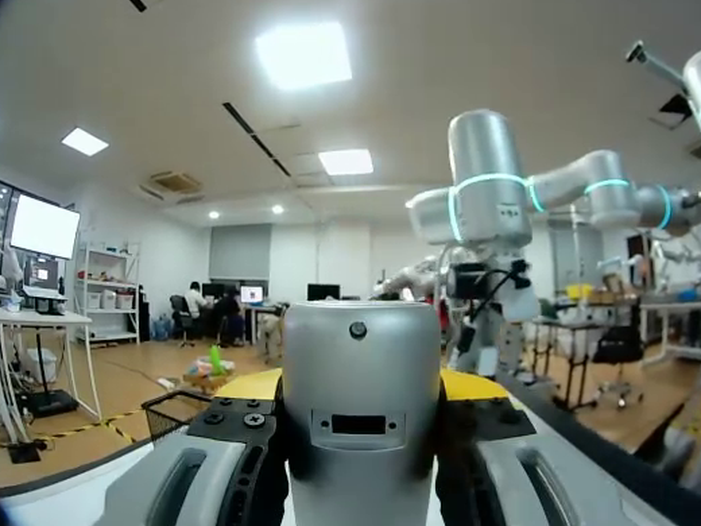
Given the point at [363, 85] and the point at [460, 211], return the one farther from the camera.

The point at [363, 85].

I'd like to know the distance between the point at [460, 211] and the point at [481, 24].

6 ft.

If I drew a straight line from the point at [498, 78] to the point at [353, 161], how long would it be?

7 ft.

